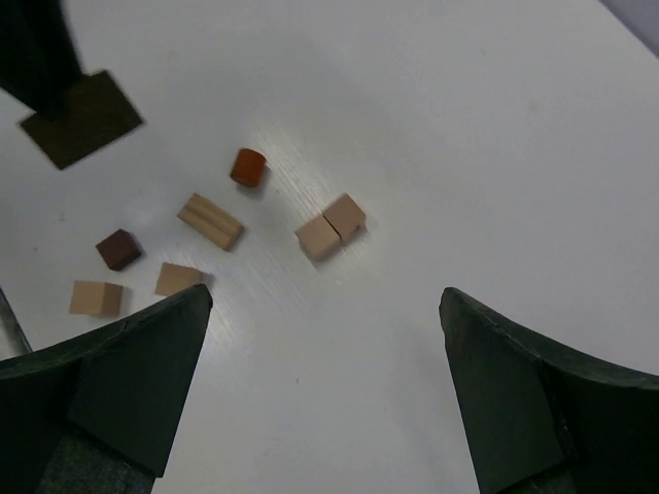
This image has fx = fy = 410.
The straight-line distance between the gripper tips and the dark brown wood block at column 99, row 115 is 14.4 centimetres.
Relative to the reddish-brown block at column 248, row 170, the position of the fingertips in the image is lower.
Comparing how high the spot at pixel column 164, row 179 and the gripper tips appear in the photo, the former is higher.
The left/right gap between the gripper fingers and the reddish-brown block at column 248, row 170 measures 8.2 centimetres left.
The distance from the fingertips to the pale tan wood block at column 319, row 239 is 22.1 centimetres.
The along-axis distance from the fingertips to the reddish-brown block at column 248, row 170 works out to 22.2 centimetres.
